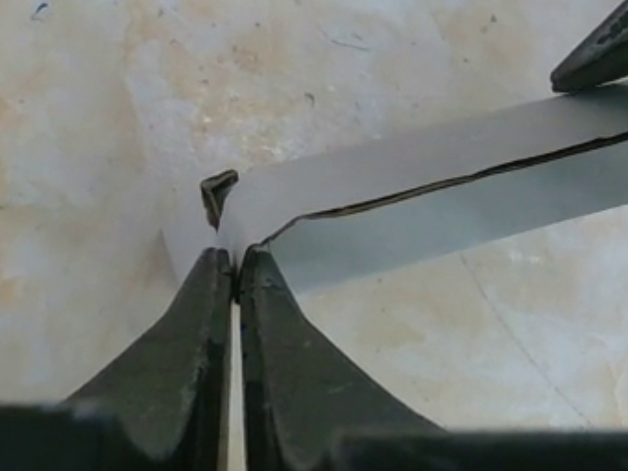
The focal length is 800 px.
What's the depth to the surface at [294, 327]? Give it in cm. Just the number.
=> 10.3
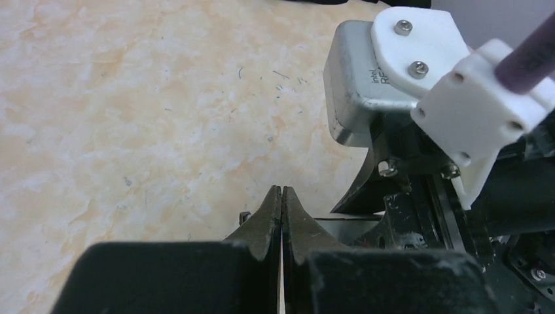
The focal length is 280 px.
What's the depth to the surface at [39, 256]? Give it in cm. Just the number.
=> 22.7
